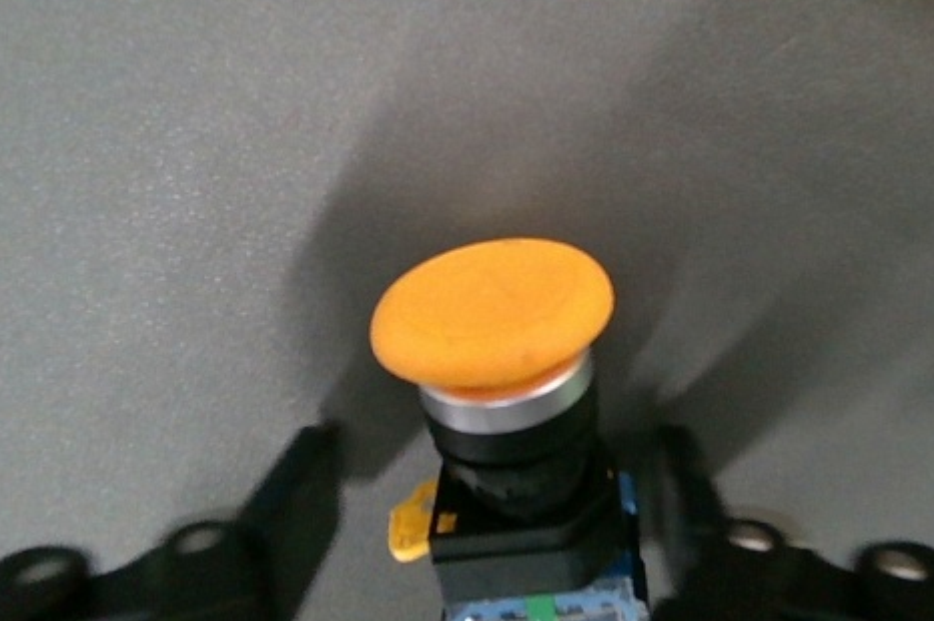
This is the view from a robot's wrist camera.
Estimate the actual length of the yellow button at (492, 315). 3.9 cm.
